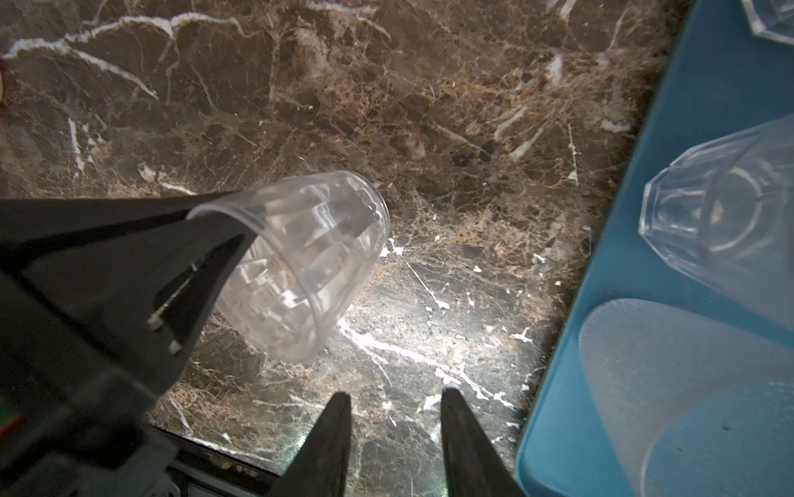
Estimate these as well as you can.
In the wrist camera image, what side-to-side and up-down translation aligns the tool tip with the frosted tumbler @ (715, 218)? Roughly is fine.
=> 125 mm right, 49 mm up
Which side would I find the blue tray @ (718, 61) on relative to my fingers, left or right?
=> right
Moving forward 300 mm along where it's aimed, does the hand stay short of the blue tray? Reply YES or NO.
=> NO
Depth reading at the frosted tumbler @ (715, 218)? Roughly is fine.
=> 109 mm
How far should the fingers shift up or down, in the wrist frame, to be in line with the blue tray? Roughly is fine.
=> 104 mm up
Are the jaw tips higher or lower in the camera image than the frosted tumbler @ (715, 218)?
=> lower
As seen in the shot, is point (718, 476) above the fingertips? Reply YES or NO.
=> NO
